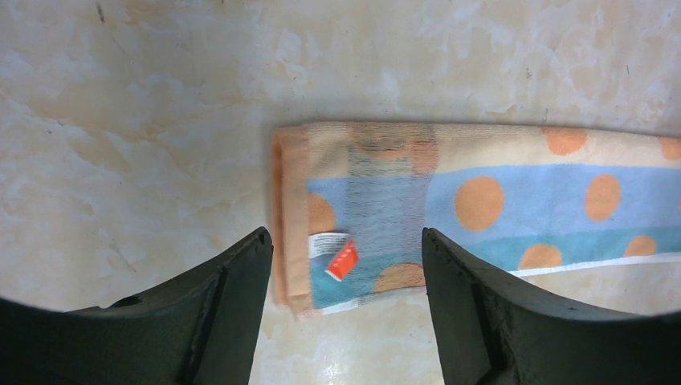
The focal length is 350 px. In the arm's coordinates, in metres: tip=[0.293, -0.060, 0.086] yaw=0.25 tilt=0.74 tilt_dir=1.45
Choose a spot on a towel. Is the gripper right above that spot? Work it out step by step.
Towel: pixel (549, 196)
Spot straight below the gripper: (310, 202)
Offset right in the picture: about 0.197 m
Offset up in the picture: about -0.009 m
Picture right, in the arm's axes = (cos(yaw), sin(yaw)) = (cos(0.25), sin(0.25)) = (0.969, 0.247)
Picture up, in the arm's axes = (-sin(yaw), cos(yaw)) = (-0.247, 0.969)
Move = offset right * picture right + offset up * picture up = 0.197 * (0.969, 0.247) + (-0.009) * (-0.247, 0.969) = (0.193, 0.040) m
Goal = tip + move = (0.293, -0.060) + (0.193, 0.040) = (0.486, -0.020) m
Distance to move = sqrt(0.193^2 + 0.040^2) = 0.197 m
Lined up (within 0.02 m)? 0.197 >= 0.02, so no
